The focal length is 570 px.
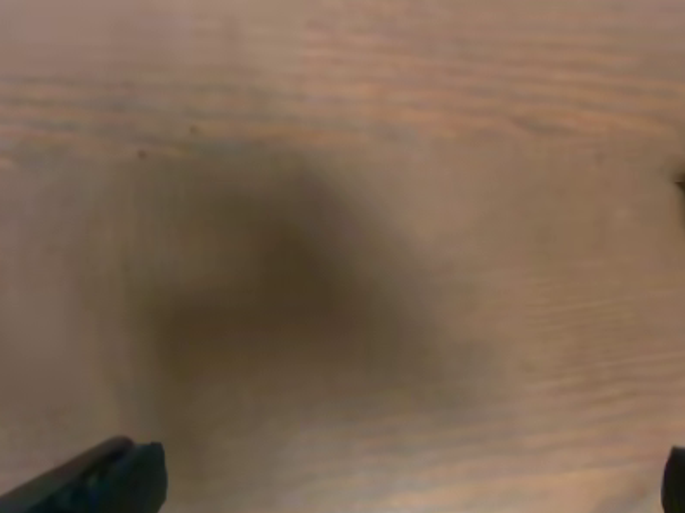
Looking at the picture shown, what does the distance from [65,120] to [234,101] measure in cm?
7.5

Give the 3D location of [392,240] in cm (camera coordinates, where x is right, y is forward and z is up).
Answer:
(2.5, 27.1, 0.8)

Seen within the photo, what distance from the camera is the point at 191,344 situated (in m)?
0.243

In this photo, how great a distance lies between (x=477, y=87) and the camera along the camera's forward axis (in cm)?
31.1

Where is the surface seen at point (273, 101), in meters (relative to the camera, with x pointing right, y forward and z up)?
(-0.034, 0.292, 0.078)

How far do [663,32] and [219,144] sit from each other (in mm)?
291

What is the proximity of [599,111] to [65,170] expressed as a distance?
28.0 centimetres

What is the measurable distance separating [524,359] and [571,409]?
0.031 meters

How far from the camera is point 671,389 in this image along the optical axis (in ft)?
0.840

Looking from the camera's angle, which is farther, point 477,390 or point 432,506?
point 477,390

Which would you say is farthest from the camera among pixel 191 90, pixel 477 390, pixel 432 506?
pixel 191 90

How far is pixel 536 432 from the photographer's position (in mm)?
242

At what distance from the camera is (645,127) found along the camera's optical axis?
12.43 inches

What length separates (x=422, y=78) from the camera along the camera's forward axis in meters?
0.308

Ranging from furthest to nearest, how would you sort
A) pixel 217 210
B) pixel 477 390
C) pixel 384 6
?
pixel 384 6, pixel 217 210, pixel 477 390

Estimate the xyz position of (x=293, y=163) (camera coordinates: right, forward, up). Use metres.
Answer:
(-0.022, 0.280, 0.045)

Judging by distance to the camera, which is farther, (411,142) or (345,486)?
(411,142)

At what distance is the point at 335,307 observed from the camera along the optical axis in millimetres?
255

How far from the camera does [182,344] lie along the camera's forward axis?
24.3cm

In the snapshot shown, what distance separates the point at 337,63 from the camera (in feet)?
1.001

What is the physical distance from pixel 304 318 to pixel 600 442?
14.7 centimetres

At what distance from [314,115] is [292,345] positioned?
119 mm
